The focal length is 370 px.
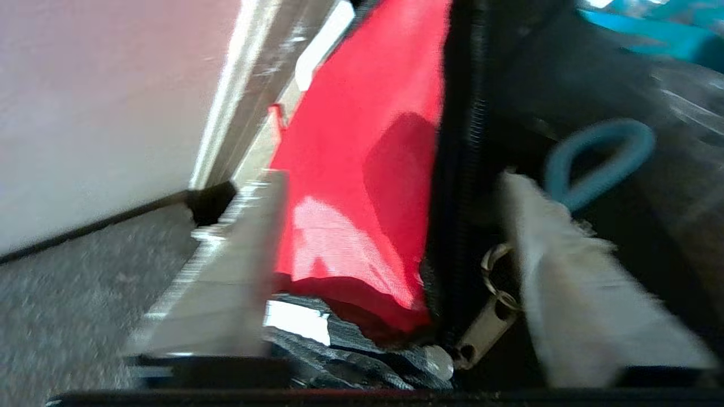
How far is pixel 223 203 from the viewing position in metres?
0.708

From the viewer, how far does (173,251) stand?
2.023 ft

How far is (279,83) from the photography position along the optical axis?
41.3 centimetres

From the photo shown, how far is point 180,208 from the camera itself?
2.122 ft

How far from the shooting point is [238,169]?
0.613m

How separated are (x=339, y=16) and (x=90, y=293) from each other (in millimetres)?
550

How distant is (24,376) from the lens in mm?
490

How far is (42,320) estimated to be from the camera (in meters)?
0.515

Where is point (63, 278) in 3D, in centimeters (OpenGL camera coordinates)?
(-45.3, -11.0, -54.0)

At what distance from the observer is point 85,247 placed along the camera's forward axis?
564mm

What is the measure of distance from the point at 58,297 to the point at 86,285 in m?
0.036

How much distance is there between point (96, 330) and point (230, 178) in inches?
11.92

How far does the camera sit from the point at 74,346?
52.1cm

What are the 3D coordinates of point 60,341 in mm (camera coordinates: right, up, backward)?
(-437, -195, -517)

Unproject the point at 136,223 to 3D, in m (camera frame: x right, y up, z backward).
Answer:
(-0.384, -0.031, -0.606)
